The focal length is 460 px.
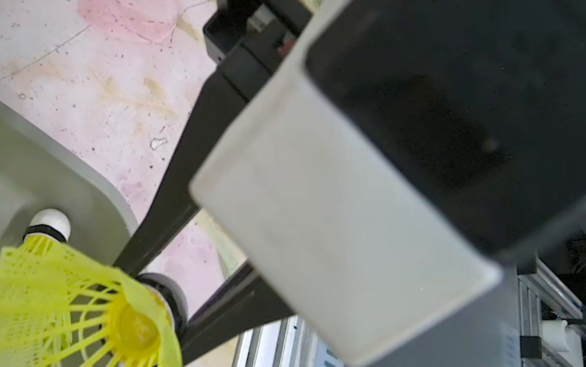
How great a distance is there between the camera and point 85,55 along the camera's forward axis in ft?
1.079

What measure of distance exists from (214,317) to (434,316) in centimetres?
9.6

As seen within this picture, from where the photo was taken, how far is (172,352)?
126 millimetres

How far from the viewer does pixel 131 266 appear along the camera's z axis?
0.138 meters

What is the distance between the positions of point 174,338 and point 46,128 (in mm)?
230

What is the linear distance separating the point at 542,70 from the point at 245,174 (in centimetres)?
2.9

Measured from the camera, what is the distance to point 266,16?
0.129 m

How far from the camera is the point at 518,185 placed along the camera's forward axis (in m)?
0.048

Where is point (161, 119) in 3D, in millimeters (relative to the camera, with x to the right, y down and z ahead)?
(-113, -51, 374)

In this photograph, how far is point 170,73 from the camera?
0.392 meters

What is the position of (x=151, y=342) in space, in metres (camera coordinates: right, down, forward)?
(-0.044, 0.046, 0.136)

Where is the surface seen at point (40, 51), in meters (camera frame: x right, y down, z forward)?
(-0.185, -0.091, 0.301)

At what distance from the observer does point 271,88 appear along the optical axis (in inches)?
2.08

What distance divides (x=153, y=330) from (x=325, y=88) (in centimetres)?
11.1

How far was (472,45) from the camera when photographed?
4.6 cm

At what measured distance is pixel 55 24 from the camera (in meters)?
0.314
